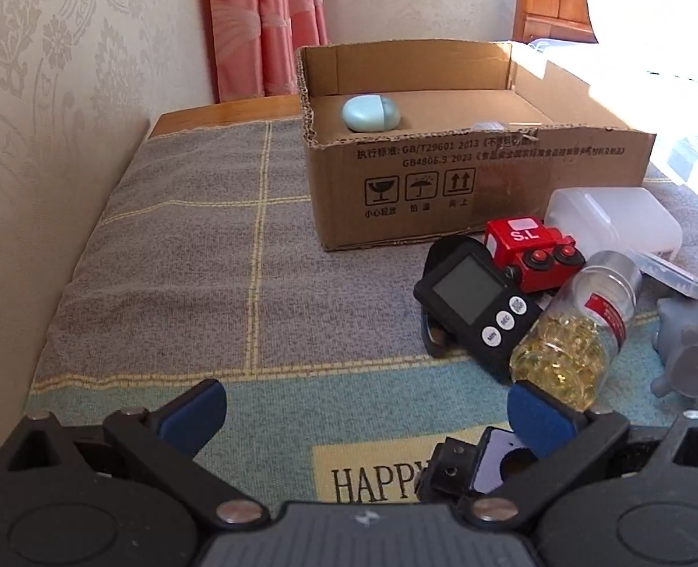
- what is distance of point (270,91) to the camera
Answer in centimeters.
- 87.0 cm
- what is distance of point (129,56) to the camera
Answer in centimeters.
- 38.8 cm
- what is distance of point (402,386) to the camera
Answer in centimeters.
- 21.1 cm
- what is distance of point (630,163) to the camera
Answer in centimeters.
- 25.9 cm
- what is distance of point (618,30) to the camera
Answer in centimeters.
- 101.9 cm
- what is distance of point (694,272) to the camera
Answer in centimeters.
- 25.5 cm
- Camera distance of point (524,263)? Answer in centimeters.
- 23.2 cm
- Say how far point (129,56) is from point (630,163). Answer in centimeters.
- 49.5 cm
